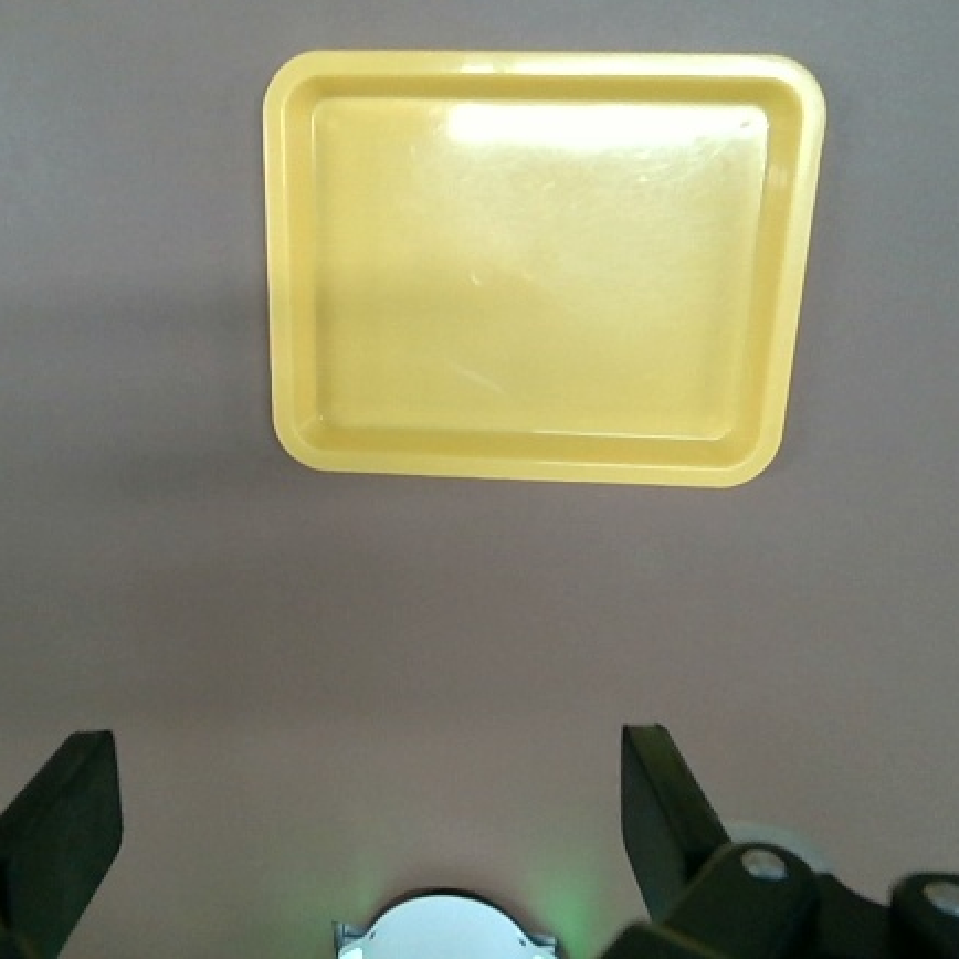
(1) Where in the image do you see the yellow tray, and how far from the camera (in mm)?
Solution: (288, 272), 546 mm
